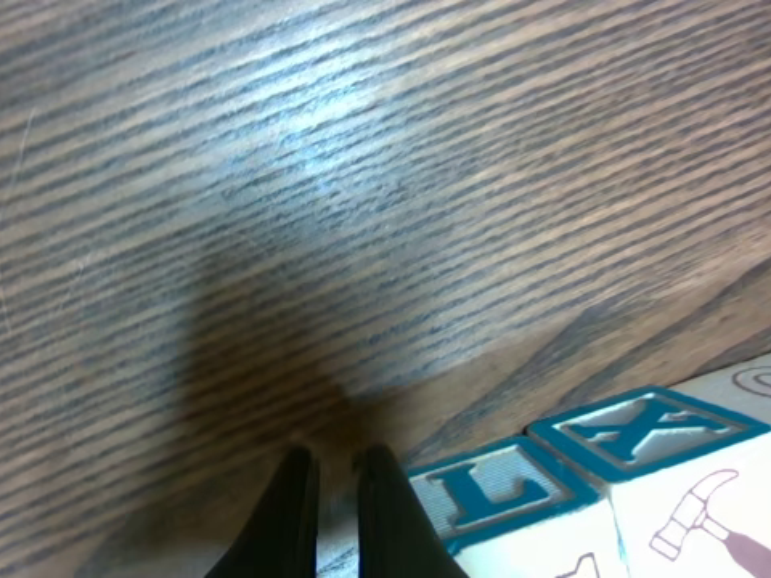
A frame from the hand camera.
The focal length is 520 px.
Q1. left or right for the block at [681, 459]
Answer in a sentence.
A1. The lateral correction needed for the block at [681, 459] is to the right.

